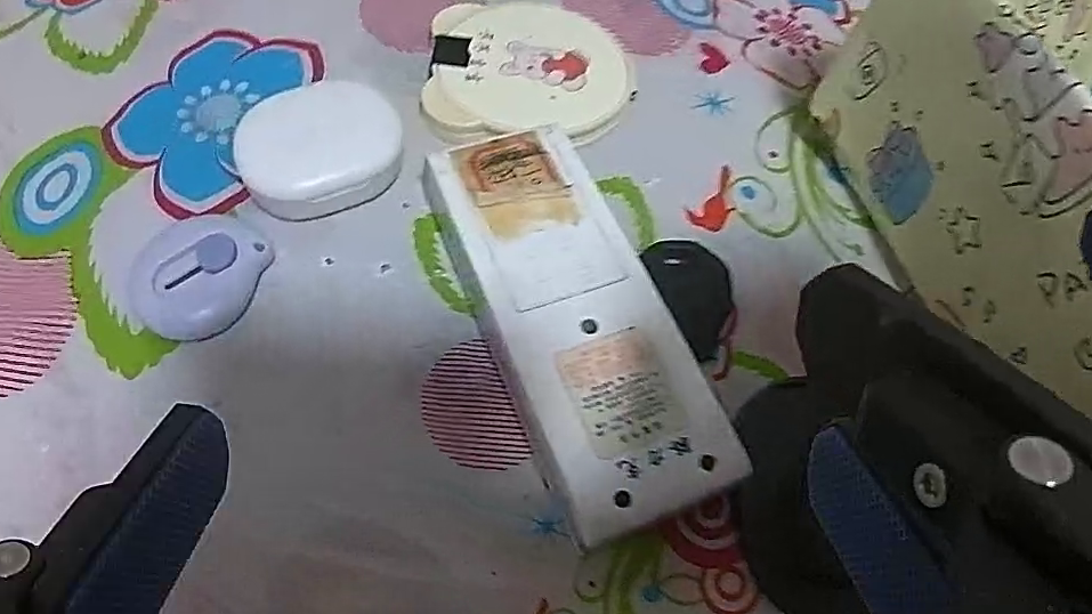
Input: If the robot turned its wrist camera as little as possible so that the lilac oval gadget ended up dead centre, would it turn right or left?
Output: left
Input: The white oval case seen at (318,151) lands on which side, right or left, if the image is flipped side-to-side?
Output: right
